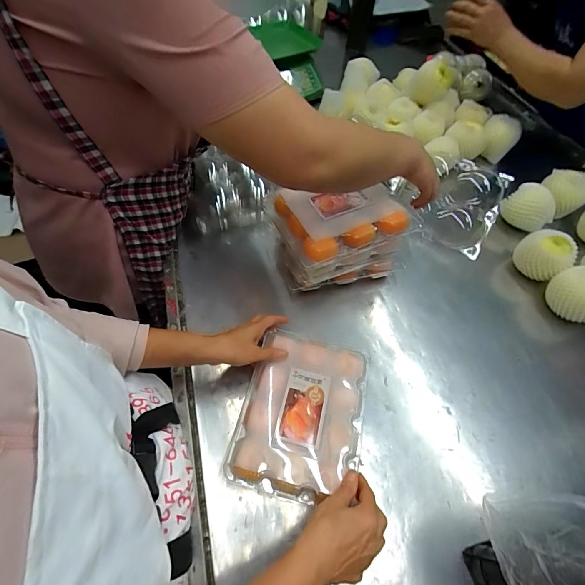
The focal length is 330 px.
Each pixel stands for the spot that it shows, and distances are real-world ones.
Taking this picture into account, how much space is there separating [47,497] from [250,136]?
0.35m

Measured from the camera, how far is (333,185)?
42.3cm

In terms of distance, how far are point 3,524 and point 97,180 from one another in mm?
441

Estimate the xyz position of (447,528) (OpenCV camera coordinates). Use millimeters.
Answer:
(199, 303, 435)

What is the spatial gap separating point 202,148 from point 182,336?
13.26 inches

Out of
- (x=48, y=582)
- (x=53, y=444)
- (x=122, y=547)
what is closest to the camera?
(x=48, y=582)

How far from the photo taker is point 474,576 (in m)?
0.40

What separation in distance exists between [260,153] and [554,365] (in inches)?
23.71

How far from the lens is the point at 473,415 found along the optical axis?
508mm

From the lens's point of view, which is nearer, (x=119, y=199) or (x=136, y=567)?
(x=136, y=567)

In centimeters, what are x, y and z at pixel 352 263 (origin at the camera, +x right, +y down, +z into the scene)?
(10.2, -5.0, 56.7)

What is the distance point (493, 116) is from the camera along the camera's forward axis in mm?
781

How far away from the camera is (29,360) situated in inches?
8.19

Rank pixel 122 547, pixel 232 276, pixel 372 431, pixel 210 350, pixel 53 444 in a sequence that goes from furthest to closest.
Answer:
pixel 232 276
pixel 372 431
pixel 210 350
pixel 122 547
pixel 53 444

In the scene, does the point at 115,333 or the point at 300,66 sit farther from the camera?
the point at 300,66

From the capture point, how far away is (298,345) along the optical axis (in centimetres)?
51.3

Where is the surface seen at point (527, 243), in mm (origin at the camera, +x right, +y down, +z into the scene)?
(429, -91, 607)

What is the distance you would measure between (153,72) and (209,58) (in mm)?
75

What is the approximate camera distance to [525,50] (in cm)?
61.6

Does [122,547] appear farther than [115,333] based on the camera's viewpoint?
No

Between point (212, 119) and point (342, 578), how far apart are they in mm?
503

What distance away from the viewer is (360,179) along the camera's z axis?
0.42 meters

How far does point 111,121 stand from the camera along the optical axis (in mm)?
416
